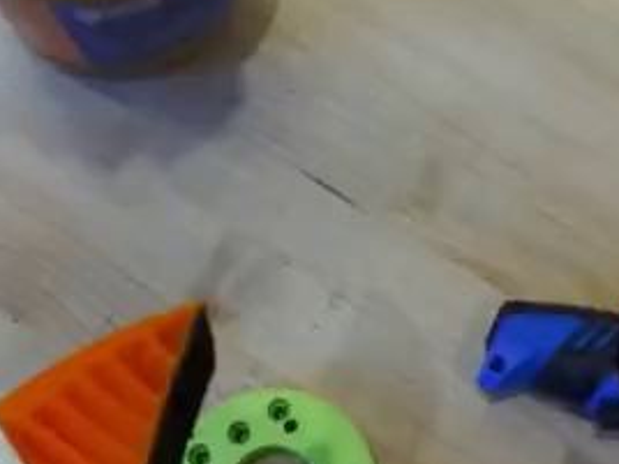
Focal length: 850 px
### how far is it the point at column 493, row 45 to the screwdriver at pixel column 576, row 358
(1) 3.4 in
(2) 16.3 in
(3) 1.5 in
(4) 7.4 in
(4) 7.4 in

### Estimate the camera's range to the screwdriver at pixel column 576, row 358.
(1) 7.5 in
(2) 13.6 in
(2) 13.6 in

### Estimate the camera's range to the point at column 257, row 382.
(1) 15.2 in
(2) 46.4 in
(3) 26.6 in
(4) 8.7 in
(1) 15.2 in

